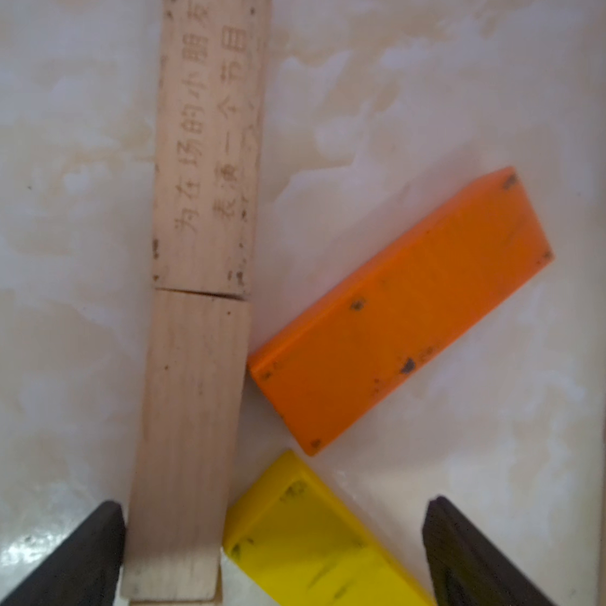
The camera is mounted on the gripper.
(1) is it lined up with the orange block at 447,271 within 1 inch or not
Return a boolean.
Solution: False
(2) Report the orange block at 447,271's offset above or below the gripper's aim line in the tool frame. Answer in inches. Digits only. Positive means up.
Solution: +2.1
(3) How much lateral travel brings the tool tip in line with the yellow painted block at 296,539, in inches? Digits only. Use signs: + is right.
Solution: +0.3
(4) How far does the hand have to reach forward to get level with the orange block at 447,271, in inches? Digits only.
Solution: 1.2
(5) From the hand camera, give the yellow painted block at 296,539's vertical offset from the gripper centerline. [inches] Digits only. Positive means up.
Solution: -0.3
